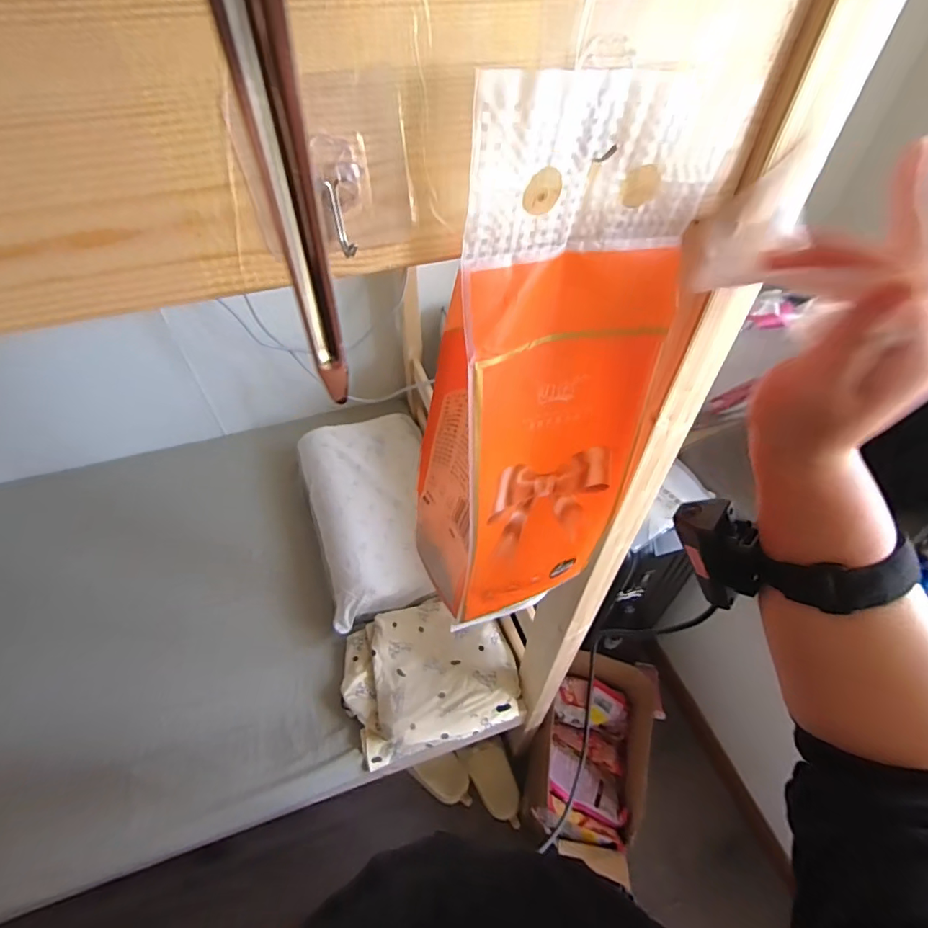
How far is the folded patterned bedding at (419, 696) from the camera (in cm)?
89.1
